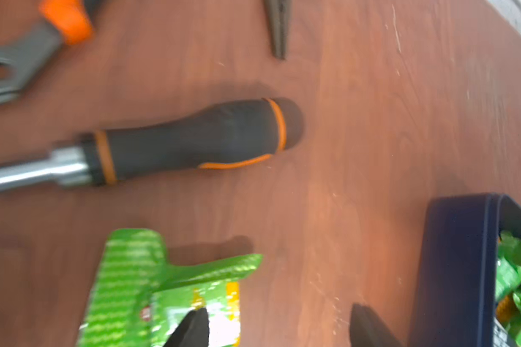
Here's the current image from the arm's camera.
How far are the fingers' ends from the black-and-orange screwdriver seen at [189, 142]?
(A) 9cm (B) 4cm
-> A
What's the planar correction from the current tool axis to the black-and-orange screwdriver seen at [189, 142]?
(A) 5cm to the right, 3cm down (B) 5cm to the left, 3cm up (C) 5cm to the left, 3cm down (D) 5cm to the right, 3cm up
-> B
